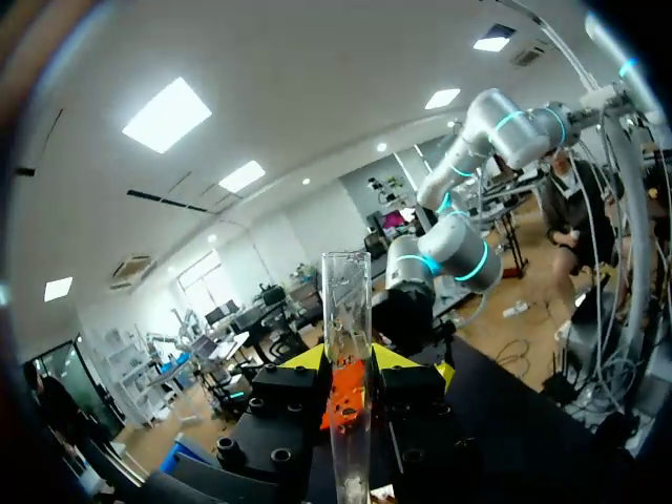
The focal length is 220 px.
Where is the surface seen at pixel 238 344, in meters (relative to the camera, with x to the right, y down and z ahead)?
(-1.075, 0.812, 1.925)

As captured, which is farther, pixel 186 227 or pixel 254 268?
pixel 254 268

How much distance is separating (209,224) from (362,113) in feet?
10.45

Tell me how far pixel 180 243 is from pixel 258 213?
6.136ft

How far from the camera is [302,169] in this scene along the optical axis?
3644 millimetres

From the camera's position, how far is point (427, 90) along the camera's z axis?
265.8cm

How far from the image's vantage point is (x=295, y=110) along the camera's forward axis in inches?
80.02

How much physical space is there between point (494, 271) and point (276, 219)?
16.398 feet

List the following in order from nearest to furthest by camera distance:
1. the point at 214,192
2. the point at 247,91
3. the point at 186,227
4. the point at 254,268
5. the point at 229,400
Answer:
the point at 247,91 < the point at 229,400 < the point at 214,192 < the point at 186,227 < the point at 254,268

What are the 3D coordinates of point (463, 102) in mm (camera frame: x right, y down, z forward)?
(2603, -3604, 3517)

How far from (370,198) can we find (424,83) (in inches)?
123.64

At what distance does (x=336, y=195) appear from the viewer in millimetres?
5035

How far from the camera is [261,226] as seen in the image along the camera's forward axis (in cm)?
482.0

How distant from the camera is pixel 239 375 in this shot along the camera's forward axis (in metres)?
2.23

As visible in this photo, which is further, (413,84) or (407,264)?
(413,84)

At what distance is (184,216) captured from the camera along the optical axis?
8.810 feet

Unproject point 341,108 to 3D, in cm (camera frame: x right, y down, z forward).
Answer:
(-7.2, -203.1, 242.4)

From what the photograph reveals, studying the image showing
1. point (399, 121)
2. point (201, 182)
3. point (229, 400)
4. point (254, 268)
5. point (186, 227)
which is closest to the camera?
point (229, 400)

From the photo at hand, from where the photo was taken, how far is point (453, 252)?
14.17 inches

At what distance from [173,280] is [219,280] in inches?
61.65

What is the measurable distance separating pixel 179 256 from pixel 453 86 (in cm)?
617.8

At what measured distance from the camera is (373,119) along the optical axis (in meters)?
3.11

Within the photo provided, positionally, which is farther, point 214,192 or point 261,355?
point 214,192
